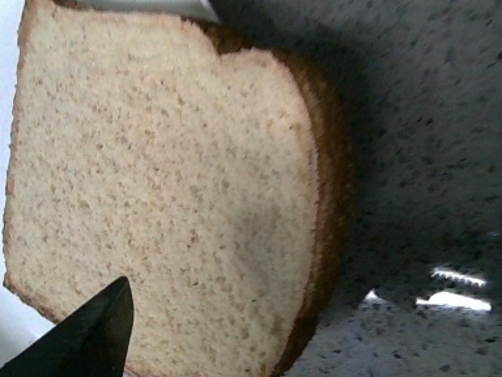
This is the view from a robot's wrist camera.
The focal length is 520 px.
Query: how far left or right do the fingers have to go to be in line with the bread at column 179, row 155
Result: 3.8 centimeters to the left
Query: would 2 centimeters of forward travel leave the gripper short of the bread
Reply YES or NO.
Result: YES
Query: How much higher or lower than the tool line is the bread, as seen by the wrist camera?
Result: 0.5 centimeters up
